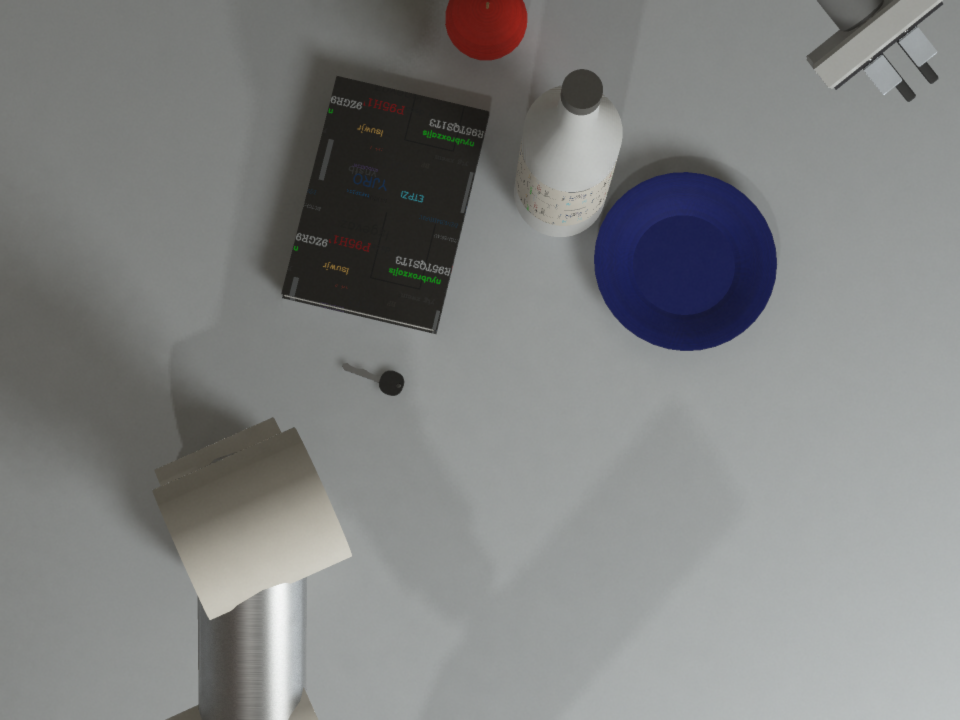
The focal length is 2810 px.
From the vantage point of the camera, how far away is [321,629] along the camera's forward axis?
7.382 ft

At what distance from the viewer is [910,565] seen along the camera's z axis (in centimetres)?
227.3

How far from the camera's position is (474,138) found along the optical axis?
7.591ft

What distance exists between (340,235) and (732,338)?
33.1cm

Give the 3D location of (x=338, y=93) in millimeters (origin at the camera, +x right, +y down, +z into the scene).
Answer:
(-117, -220, 2318)

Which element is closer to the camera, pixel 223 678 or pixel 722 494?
pixel 223 678

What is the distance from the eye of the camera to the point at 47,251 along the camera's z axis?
90.67 inches

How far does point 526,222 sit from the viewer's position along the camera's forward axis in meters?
2.317

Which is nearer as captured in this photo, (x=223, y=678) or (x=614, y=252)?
(x=223, y=678)

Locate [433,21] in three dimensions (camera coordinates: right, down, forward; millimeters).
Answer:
(-39, -283, 2349)

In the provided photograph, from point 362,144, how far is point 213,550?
63.3cm

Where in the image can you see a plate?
(685, 261)

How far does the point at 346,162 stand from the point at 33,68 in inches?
10.80

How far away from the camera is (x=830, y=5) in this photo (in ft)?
7.046

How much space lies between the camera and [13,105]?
232.6 cm

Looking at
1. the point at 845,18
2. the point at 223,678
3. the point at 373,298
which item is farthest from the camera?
the point at 373,298

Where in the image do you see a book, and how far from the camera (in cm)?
(385, 205), 230.1 cm

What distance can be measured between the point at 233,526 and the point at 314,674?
50.8 cm

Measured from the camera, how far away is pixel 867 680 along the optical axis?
225.4 centimetres
